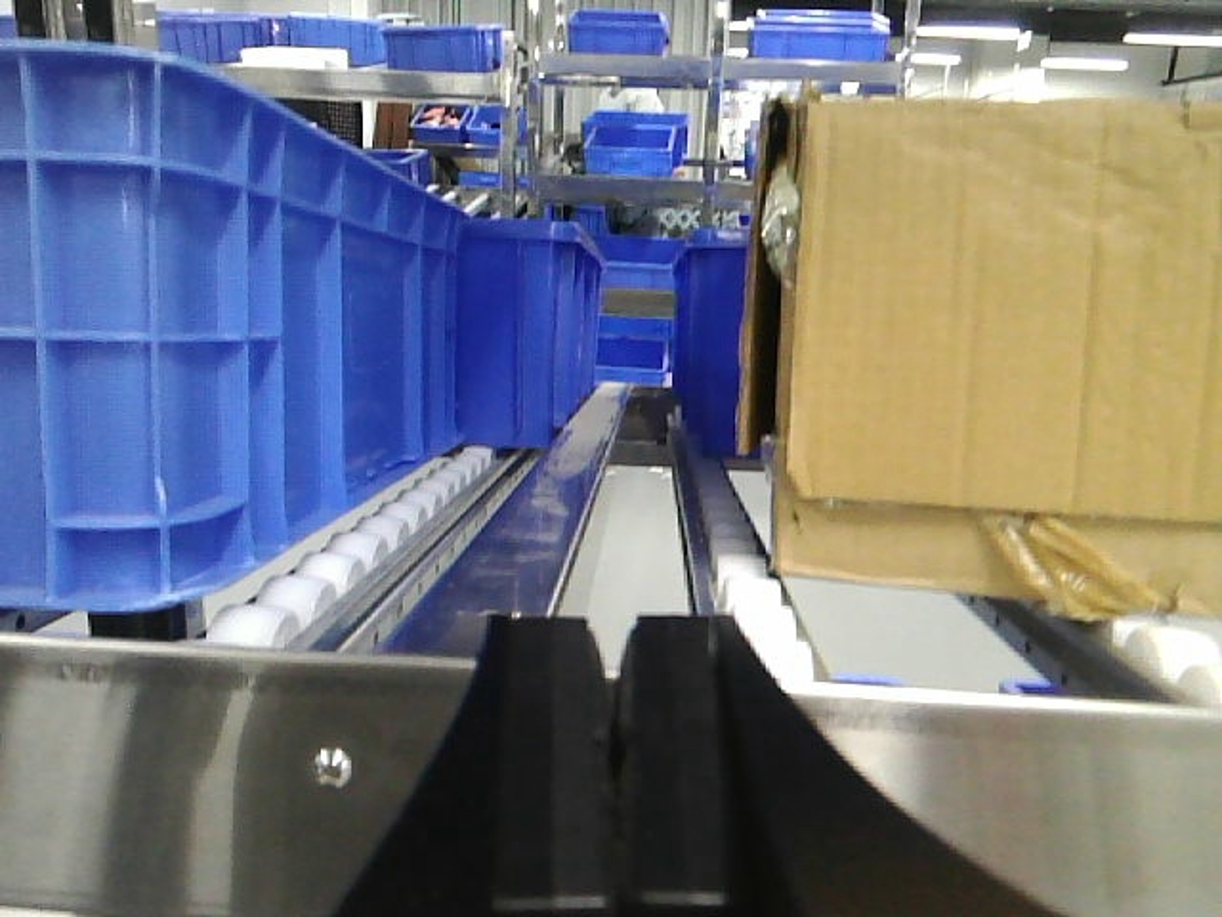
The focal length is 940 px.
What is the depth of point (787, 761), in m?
0.084
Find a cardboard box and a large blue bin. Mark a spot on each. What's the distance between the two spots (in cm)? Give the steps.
Cardboard box: pixel (990, 335), depth ≈ 36.1 cm
Large blue bin: pixel (527, 325), depth ≈ 70.3 cm
Gap across the image ≈ 20.9 cm
Depth gap = 70.3 - 36.1 = 34.2 cm
Total distance = √(gap across the image² + depth gap²) = √(20.9² + 34.2²) = 40.1 cm
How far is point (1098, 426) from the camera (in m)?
0.362
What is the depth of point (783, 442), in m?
0.376
